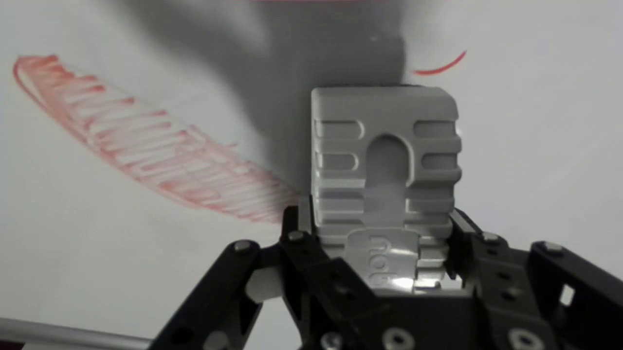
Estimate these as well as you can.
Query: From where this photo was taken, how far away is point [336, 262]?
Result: Roughly 10.3 cm
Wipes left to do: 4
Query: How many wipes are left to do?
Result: There are 4 wipes left to do.
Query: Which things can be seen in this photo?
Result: Eraser, black gripper, white surface, red marks
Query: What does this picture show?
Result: A black gripper holds a grey, ridged eraser against a white surface with red marker scribbles on it.
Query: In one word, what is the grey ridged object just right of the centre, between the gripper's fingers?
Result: Eraser
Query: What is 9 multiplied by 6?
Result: 9 multiplied by 6 is 54.
